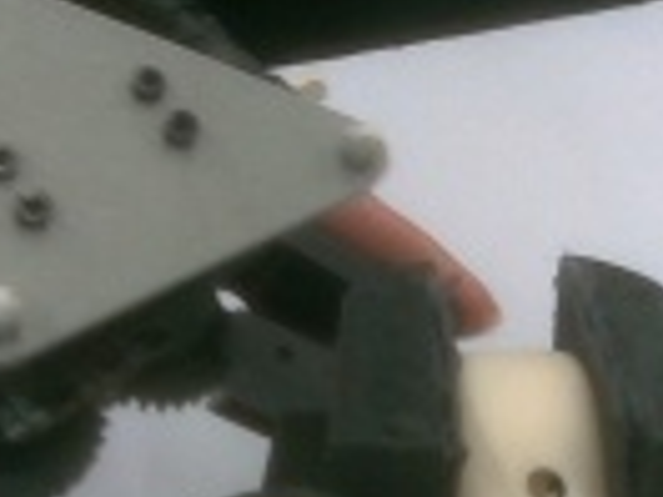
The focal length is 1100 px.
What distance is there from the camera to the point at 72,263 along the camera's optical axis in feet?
0.471

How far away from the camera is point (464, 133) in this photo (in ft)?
1.524

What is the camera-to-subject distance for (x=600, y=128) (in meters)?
0.461

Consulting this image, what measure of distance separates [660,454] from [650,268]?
32.9 centimetres

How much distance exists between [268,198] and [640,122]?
34.2cm

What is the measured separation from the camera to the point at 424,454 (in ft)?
0.252

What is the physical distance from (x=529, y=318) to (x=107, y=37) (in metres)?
0.254

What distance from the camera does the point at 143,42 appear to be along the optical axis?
151 millimetres

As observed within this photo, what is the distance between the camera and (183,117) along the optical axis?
150mm

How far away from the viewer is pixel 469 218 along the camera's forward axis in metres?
0.421

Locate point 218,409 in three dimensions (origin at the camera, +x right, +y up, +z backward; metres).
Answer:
(-0.020, -0.029, -0.200)

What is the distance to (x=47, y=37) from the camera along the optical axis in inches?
5.79

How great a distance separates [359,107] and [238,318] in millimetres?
297

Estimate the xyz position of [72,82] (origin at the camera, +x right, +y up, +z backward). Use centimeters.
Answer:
(-3.4, 2.2, -14.7)

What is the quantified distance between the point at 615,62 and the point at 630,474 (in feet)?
1.462

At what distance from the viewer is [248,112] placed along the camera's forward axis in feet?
0.509

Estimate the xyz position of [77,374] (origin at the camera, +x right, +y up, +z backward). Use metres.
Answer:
(-0.039, -0.020, -0.174)
